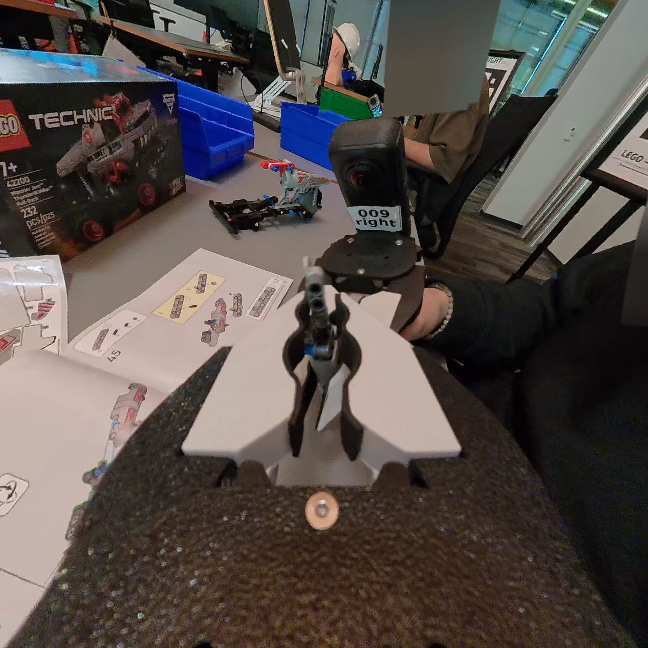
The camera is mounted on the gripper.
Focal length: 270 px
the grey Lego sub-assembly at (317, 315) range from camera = 130 mm
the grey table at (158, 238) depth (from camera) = 343 mm
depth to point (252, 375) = 85 mm
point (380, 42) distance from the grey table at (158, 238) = 6801 mm
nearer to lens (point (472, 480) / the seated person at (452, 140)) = point (472, 480)
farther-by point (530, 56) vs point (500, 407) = 3669 mm
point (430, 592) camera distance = 41 mm
